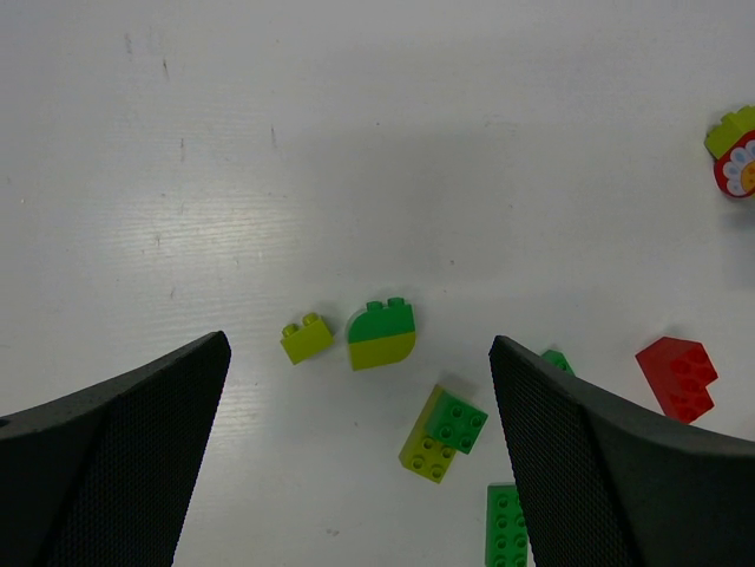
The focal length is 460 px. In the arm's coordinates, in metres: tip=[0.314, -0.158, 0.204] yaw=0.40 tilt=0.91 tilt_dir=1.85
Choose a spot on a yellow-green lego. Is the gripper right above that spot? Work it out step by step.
Yellow-green lego: at (310, 339)
Going straight down, the gripper lands at: (331, 316)
Gap right in the picture ≈ -0.015 m
Gap up in the picture ≈ -0.014 m
Picture right, in the arm's axes = (cos(yaw), sin(yaw)) = (cos(0.40), sin(0.40)) = (0.921, 0.389)
Picture up, in the arm's axes = (-sin(yaw), cos(yaw)) = (-0.389, 0.921)
Move = gap right × picture right + gap up × picture up = -0.015 × (0.921, 0.389) + (-0.014) × (-0.389, 0.921) = (-0.008, -0.019) m
New position = tip + move = (0.314, -0.158) + (-0.008, -0.019) = (0.306, -0.177) m
Length of the move = √((-0.008)² + (-0.019)²) = 0.021 m
Lined up (within 0.02 m)? 0.021 ≥ 0.02, so no
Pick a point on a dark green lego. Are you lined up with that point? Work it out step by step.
Dark green lego: at (454, 424)
Going straight down, the gripper lands at: (331, 316)
Gap right in the picture ≈ 0.084 m
Gap up in the picture ≈ -0.074 m
Picture right, in the arm's axes = (cos(yaw), sin(yaw)) = (cos(0.40), sin(0.40)) = (0.921, 0.389)
Picture up, in the arm's axes = (-sin(yaw), cos(yaw)) = (-0.389, 0.921)
Move = gap right × picture right + gap up × picture up = 0.084 × (0.921, 0.389) + (-0.074) × (-0.389, 0.921) = (0.106, -0.035) m
New position = tip + move = (0.314, -0.158) + (0.106, -0.035) = (0.420, -0.193) m
Length of the move = √(0.106² + (-0.035)²) = 0.112 m
Lined up (within 0.02 m)? 0.112 ≥ 0.02, so no
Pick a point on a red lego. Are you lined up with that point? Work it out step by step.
Red lego: at (677, 369)
Going straight down, the gripper lands at: (331, 316)
Gap right in the picture ≈ 0.257 m
Gap up in the picture ≈ -0.038 m
Picture right, in the arm's axes = (cos(yaw), sin(yaw)) = (cos(0.40), sin(0.40)) = (0.921, 0.389)
Picture up, in the arm's axes = (-sin(yaw), cos(yaw)) = (-0.389, 0.921)
Move = gap right × picture right + gap up × picture up = 0.257 × (0.921, 0.389) + (-0.038) × (-0.389, 0.921) = (0.251, 0.065) m
New position = tip + move = (0.314, -0.158) + (0.251, 0.065) = (0.565, -0.093) m
Length of the move = √(0.251² + 0.065²) = 0.259 m
Lined up (within 0.02 m)? 0.259 ≥ 0.02, so no
